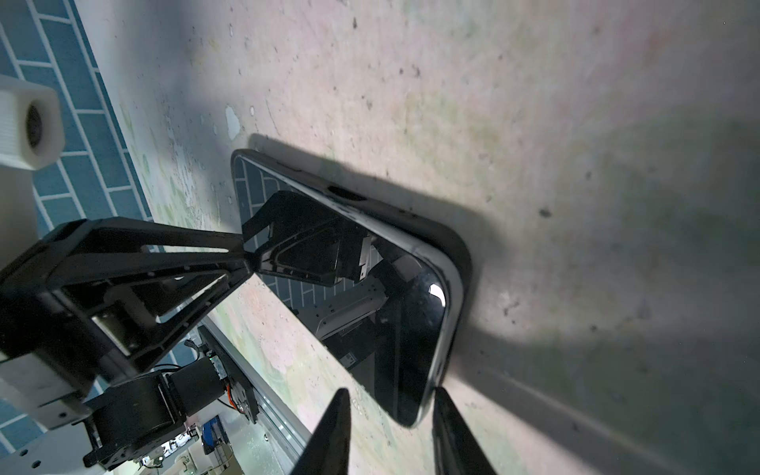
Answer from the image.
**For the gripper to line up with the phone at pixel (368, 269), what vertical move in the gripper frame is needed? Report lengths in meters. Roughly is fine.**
up 0.04 m

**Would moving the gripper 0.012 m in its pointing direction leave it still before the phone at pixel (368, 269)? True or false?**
true

